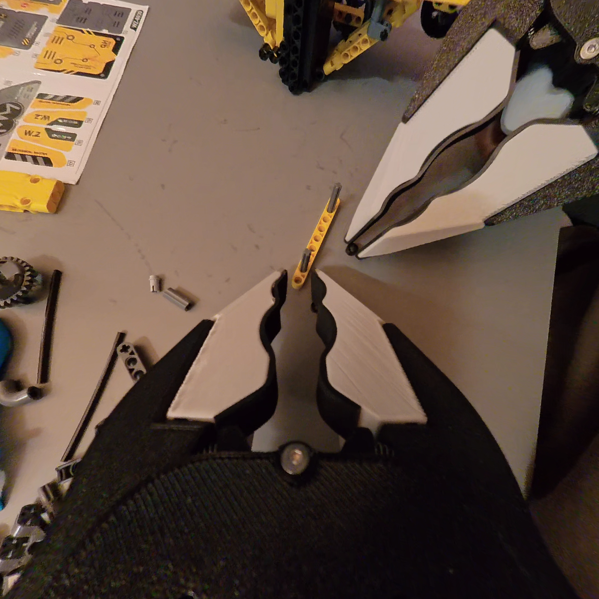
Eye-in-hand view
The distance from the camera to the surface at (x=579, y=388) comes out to 148 mm.
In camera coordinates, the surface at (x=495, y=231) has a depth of 187 mm.
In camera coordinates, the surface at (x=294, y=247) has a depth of 170 mm.
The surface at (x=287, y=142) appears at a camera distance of 195 mm.
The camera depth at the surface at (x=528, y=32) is 98 mm.
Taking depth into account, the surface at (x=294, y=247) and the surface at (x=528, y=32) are 137 mm apart.
